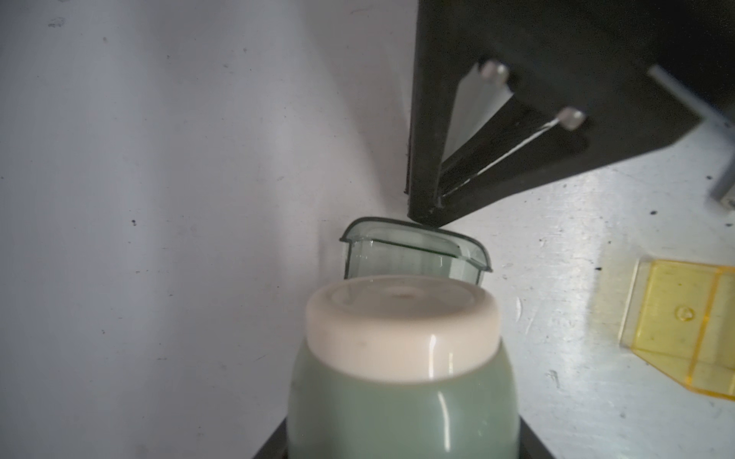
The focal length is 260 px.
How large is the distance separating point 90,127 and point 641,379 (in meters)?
0.312

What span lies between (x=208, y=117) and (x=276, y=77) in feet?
0.138

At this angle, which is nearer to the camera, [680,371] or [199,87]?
[680,371]

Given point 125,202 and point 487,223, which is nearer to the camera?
point 487,223

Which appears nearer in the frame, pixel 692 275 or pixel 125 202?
pixel 692 275

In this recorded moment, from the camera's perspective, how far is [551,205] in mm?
120

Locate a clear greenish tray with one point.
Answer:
(413, 253)

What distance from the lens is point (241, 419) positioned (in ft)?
0.487

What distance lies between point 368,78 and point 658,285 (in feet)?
0.532

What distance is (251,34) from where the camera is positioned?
0.423ft

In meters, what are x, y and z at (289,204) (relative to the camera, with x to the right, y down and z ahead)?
(-0.052, -0.020, 0.134)

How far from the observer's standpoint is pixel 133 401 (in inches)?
6.13

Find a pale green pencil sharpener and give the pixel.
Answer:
[402,377]

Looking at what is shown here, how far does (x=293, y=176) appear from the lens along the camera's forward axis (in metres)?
0.133

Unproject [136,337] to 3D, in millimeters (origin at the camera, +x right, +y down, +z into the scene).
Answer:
(-149, 51, 152)

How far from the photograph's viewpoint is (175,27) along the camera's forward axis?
0.437ft

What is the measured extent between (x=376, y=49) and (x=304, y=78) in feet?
0.123

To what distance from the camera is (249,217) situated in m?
0.137

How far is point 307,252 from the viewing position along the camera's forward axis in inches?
5.33
